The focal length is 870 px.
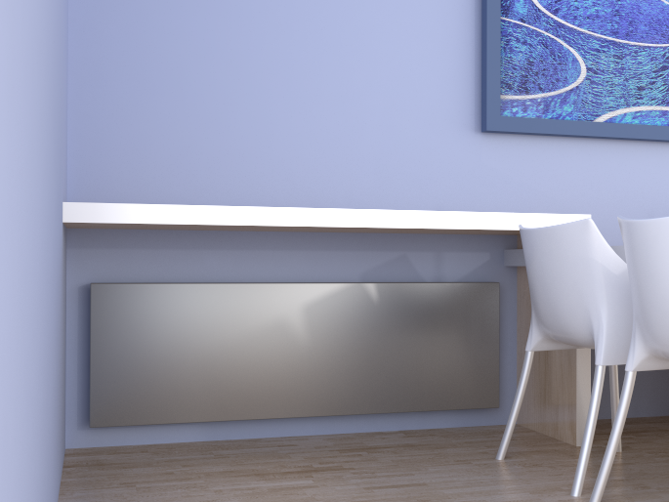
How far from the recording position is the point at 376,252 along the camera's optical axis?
3.40 m

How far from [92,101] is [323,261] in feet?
3.37

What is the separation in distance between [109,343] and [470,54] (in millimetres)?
1808

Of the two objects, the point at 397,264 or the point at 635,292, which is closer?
the point at 635,292

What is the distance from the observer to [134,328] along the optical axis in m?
3.07

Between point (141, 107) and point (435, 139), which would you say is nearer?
point (141, 107)

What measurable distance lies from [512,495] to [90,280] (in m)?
1.64

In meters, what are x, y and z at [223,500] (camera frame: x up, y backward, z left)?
(-0.69, -2.40, 0.31)

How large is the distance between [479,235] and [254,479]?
4.68 feet

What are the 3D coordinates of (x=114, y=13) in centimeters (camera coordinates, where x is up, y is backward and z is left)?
(86, -315, 79)

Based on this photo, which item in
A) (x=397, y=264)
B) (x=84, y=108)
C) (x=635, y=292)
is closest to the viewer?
(x=635, y=292)

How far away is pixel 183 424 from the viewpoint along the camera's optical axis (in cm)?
319

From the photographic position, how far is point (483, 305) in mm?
3428

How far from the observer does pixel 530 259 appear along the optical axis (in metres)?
2.75

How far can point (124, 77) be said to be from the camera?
3150mm

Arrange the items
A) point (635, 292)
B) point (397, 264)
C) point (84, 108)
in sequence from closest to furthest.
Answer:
point (635, 292) → point (84, 108) → point (397, 264)

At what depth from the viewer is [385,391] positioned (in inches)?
130

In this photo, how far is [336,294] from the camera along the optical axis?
3267 millimetres

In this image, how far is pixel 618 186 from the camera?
3.69m

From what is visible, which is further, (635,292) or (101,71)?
(101,71)

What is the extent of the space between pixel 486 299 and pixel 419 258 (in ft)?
1.03

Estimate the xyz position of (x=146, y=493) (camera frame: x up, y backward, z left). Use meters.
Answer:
(-0.69, -2.47, 0.54)

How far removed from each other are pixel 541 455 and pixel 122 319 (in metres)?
1.53
